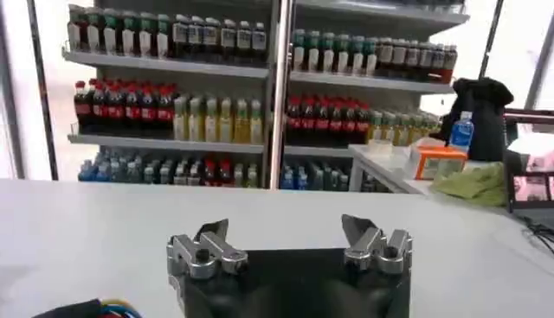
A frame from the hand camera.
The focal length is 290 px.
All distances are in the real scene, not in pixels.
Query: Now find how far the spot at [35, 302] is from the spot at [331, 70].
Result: ~136.9 centimetres
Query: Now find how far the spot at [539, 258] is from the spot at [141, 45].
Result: ~148.2 centimetres
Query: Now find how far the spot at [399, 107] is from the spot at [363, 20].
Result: ~56.8 centimetres
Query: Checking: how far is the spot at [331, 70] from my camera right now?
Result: ~141.5 centimetres
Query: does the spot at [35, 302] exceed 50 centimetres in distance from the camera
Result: no
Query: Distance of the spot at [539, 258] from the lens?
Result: ~48.5 centimetres
